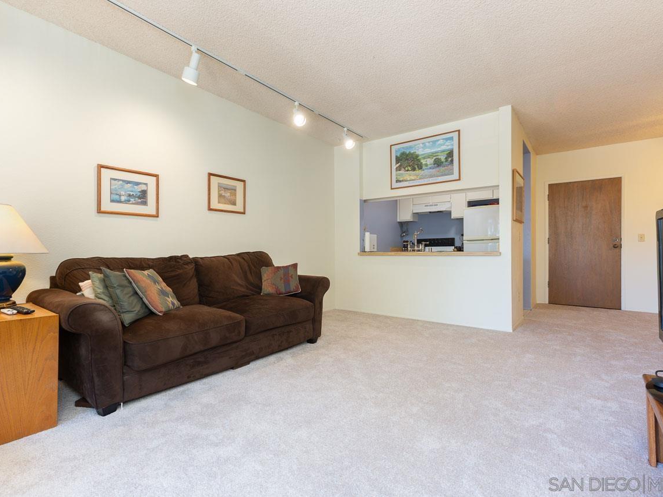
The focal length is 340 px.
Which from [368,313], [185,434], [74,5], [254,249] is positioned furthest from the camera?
[368,313]

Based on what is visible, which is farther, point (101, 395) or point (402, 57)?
point (402, 57)

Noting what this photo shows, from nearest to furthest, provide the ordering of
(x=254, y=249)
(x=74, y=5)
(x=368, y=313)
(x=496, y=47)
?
(x=74, y=5)
(x=496, y=47)
(x=254, y=249)
(x=368, y=313)

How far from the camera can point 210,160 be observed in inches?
137

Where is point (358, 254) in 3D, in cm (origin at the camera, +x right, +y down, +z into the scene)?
(39, 9, 505)

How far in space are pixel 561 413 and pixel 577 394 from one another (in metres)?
0.36

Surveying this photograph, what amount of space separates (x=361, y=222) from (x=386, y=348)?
92.3 inches

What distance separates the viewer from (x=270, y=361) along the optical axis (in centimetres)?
272

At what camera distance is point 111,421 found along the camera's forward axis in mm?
1732

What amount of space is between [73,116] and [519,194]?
477cm

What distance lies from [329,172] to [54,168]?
3.50 meters

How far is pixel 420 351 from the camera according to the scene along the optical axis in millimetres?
3047

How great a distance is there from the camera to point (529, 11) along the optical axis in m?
2.34

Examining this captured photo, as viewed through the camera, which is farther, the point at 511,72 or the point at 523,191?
the point at 523,191

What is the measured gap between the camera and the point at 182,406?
1.93 m

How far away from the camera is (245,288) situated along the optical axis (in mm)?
3276

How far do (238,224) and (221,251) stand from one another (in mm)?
377

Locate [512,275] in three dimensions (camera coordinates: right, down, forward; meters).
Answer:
(2.04, 0.30, 3.90)

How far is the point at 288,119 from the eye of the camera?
4.20 metres

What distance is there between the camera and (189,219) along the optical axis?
3.30 m

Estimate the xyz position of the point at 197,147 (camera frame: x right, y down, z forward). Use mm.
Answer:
(-1367, -1024, 3346)

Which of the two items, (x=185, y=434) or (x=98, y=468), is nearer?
(x=98, y=468)

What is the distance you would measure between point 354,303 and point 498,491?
378 cm
